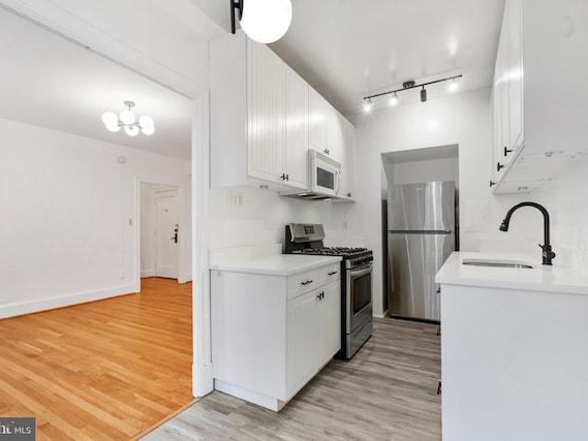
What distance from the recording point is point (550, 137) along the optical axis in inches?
47.4

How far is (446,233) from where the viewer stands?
3.50 metres

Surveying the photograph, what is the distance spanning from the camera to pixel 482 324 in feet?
4.16

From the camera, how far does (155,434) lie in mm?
1660

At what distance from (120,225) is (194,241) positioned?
3891 mm

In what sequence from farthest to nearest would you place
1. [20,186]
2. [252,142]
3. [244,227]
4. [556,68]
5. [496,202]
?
[20,186]
[496,202]
[244,227]
[252,142]
[556,68]

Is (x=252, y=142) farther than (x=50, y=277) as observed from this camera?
No

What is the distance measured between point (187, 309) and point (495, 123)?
4.39m

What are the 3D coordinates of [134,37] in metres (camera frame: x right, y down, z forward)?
(-0.93, -1.06, 1.71)

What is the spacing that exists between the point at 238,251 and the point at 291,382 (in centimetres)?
104

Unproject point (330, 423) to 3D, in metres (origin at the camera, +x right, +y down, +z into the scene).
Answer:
(0.21, 1.21, 1.74)

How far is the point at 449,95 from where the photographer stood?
3519mm

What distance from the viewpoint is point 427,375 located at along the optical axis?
2325 mm

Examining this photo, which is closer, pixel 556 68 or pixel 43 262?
pixel 556 68

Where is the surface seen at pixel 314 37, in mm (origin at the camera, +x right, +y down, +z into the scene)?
(170, -1512, 2431)

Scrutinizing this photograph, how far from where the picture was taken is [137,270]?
5.42m

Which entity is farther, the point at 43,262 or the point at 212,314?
the point at 43,262

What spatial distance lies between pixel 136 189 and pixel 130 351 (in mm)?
3456

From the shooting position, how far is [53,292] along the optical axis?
14.4ft

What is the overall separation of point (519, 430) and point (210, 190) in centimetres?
211

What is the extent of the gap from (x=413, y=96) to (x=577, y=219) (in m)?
2.40

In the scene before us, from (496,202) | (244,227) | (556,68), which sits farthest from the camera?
(496,202)

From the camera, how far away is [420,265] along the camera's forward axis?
11.9 feet
